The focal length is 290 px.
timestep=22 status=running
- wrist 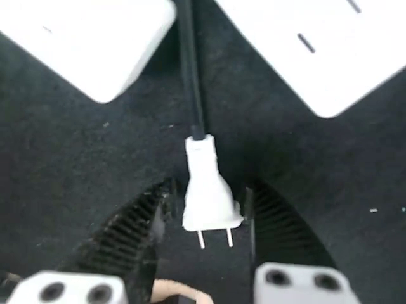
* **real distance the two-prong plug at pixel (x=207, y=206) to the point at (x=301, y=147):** 0.042 metres.
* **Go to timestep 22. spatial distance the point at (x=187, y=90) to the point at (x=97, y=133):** 0.039 metres.
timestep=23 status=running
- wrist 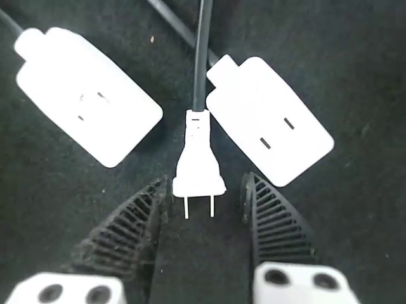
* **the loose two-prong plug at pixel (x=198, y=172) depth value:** 0.115 metres.
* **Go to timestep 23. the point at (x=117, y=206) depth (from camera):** 0.143 metres.
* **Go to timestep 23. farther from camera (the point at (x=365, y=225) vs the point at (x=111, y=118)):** The point at (x=365, y=225).
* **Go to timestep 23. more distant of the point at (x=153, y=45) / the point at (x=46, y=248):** The point at (x=46, y=248).
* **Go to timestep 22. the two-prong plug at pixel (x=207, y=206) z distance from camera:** 0.114 metres.
